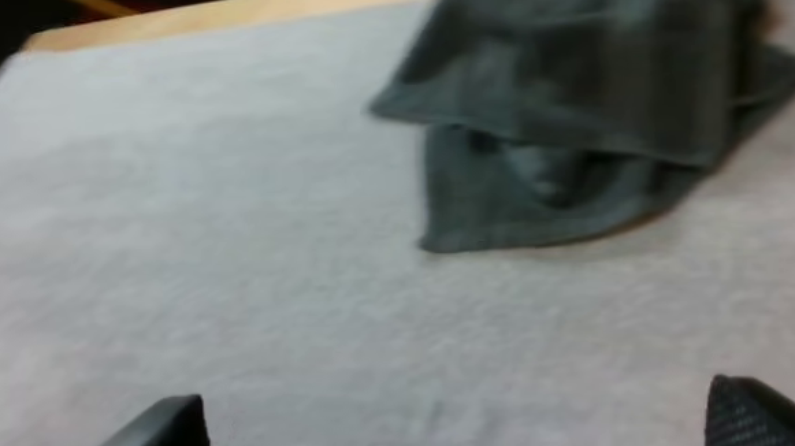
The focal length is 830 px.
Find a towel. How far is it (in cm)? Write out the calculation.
Position in the image: (578, 92)
Endpoints: (427, 132), (767, 9)
Apparent size = √((767 − 427)² + (132 − 9)²) = 362 px
Physical size ≈ 22.7 cm
Depth = focal length × physical size ÷ apparent size = 830 × 22.7 ÷ 362 = 52.0 cm
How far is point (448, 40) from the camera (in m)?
0.592
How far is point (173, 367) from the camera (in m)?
0.540
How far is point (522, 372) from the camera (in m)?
0.447
